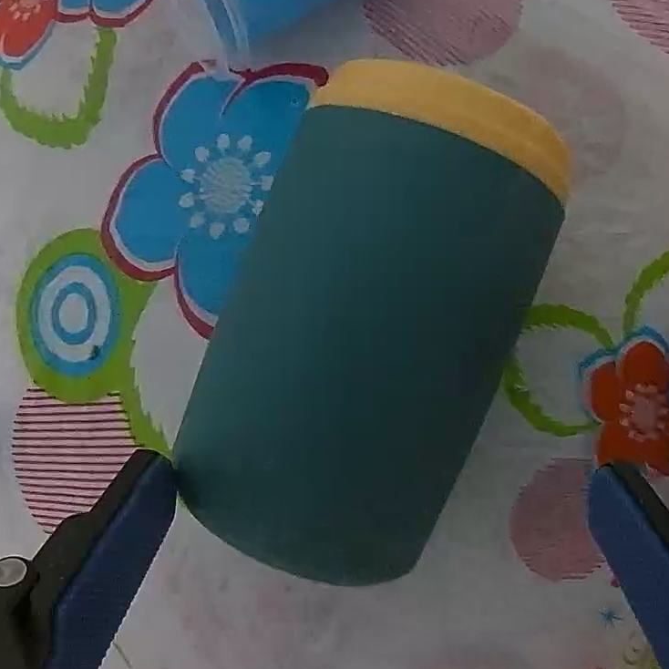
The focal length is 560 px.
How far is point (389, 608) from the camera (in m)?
0.149
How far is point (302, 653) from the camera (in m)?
0.148
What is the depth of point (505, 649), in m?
0.144
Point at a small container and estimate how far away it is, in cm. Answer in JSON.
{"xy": [396, 257], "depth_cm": 10.5}
